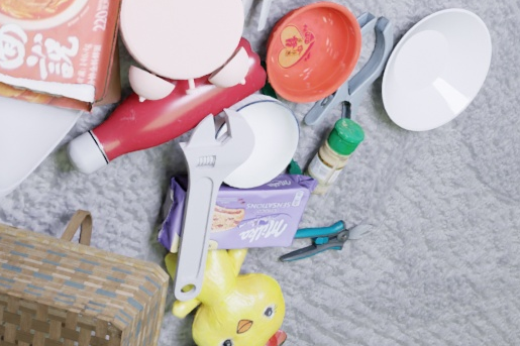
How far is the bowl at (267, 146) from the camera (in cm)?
112.4
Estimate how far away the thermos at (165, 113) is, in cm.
104.7
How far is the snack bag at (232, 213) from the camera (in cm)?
117.2
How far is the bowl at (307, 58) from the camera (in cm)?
111.6
